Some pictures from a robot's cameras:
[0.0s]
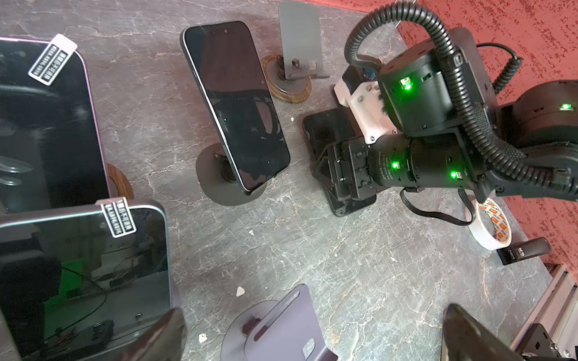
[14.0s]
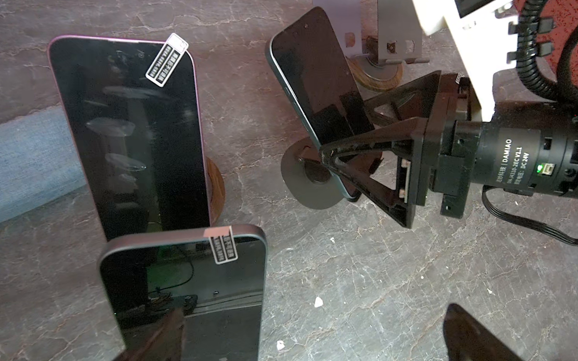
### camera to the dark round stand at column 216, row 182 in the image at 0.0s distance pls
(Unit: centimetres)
approximately 32.0 cm

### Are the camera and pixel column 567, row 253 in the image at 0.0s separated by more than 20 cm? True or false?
true

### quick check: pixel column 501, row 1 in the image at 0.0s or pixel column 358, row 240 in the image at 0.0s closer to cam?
pixel column 358, row 240 in the image at 0.0s

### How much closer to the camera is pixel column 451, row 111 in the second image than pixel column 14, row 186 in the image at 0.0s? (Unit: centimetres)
3.9 cm

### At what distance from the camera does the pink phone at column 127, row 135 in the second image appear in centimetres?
approximately 17.5 cm

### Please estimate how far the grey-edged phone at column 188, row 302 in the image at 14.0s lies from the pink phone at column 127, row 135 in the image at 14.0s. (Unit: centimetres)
approximately 10.4 cm

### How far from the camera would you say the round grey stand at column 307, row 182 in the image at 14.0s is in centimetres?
approximately 29.7 cm

